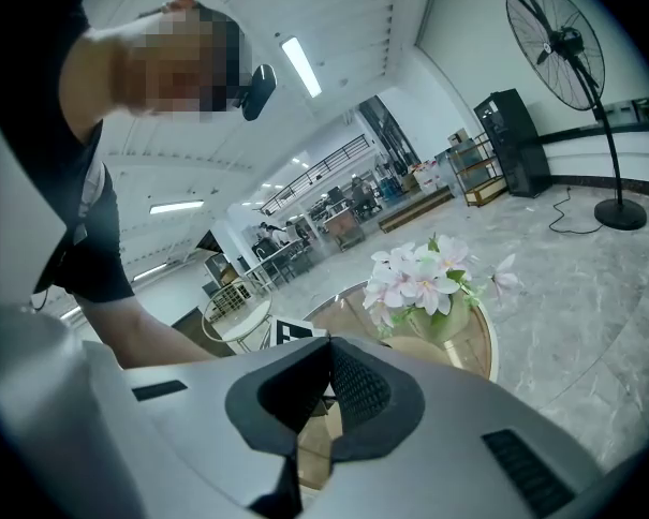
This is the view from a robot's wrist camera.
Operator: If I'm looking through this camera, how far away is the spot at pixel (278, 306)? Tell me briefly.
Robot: 9.0 feet.
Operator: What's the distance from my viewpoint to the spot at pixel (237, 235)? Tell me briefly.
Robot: Estimated at 13.8 feet.
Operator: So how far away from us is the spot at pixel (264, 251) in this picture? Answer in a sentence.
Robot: Its depth is about 14.1 feet.
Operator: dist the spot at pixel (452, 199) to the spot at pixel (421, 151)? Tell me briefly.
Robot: ~6.7 feet
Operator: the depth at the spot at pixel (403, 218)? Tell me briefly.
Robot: Roughly 9.2 feet.
